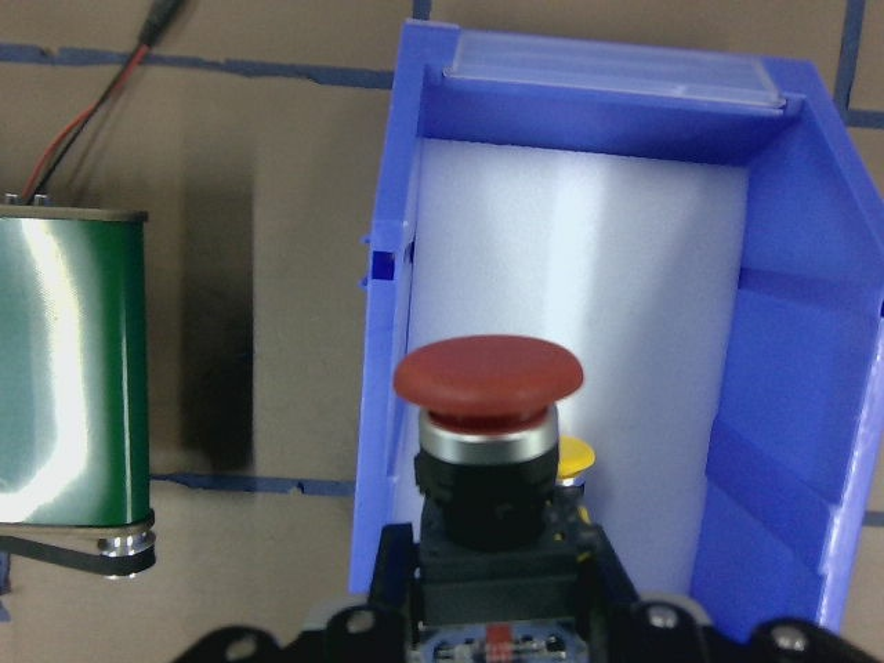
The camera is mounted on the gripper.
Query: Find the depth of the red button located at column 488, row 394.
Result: Roughly 13.1 cm.
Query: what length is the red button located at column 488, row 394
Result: About 4.1 cm, I think.
